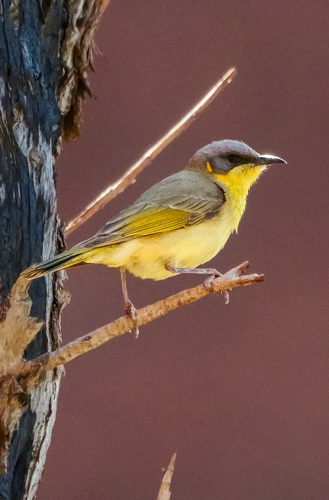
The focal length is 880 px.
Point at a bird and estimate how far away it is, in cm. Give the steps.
Position in the image: (174, 221)
Edges: (28, 279), (278, 157)
Span in the image = sqrt((278 - 28)^2 + (279 - 157)^2) = 278 px
True span: about 15.5 cm
Distance = focal length * true span / span in the image = 880 * 15.5 / 278 = 49.1 cm
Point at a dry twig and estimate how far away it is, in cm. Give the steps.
Position in the image: (140, 320)
Edges: (18, 372), (262, 276)
Span in the image = sqrt((262 - 18)^2 + (372 - 276)^2) = 262 px
True span: about 12.8 cm
Distance = focal length * true span / span in the image = 880 * 12.8 / 262 = 43.0 cm
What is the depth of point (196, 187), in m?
0.511
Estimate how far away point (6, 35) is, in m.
0.476
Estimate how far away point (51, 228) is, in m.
0.496
